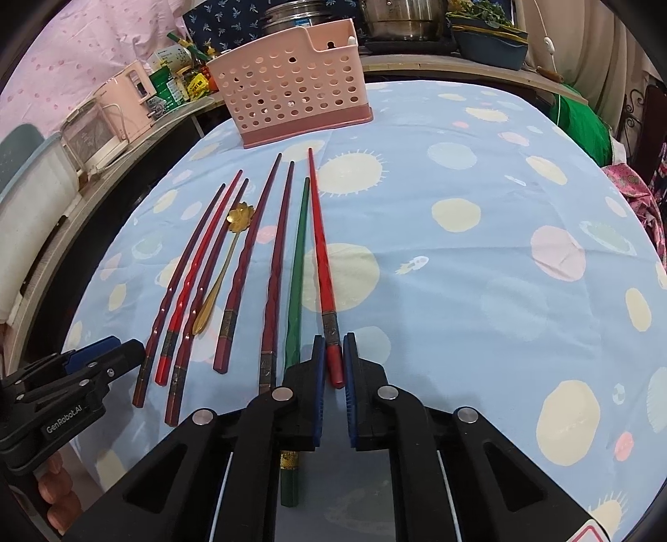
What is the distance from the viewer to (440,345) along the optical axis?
0.116 meters

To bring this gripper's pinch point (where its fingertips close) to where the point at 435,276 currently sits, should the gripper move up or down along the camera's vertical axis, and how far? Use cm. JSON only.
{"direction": "up", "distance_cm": 3.9}

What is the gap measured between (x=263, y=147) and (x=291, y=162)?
0.274 feet

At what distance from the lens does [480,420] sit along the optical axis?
2.41 inches

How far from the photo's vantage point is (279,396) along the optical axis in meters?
0.075

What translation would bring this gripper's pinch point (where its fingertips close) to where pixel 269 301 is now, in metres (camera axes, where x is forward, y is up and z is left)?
(0.022, 0.024, 0.040)

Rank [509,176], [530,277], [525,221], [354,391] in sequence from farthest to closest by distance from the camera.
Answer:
[509,176] → [525,221] → [530,277] → [354,391]

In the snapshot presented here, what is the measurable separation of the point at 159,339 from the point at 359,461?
159mm

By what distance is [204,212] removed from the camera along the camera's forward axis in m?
0.239

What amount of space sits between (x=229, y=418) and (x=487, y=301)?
131 millimetres

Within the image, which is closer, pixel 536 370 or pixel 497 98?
pixel 536 370

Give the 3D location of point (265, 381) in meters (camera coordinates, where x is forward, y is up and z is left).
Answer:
(0.122, -0.052, 0.036)

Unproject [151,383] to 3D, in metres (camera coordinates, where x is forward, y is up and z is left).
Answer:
(0.136, -0.072, 0.128)

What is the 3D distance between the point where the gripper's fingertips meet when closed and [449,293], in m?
0.067

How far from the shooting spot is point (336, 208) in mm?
189

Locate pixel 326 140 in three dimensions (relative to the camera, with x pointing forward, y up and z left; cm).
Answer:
(26.3, 15.9, 1.1)

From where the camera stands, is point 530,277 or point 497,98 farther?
point 497,98

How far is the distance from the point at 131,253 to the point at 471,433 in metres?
0.345

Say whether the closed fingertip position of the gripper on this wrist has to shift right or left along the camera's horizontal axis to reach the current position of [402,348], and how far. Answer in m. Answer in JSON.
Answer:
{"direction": "right", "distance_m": 0.032}

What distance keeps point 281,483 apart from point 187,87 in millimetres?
1205

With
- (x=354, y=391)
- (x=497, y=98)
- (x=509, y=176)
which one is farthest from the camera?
(x=497, y=98)

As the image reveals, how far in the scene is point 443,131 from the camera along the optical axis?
23.0 cm

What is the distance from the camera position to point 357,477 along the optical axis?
0.293 feet

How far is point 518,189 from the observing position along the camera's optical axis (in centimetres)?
16.0

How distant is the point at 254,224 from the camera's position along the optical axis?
0.198 m

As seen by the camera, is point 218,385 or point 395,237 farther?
point 395,237

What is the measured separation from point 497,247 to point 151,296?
0.886 ft
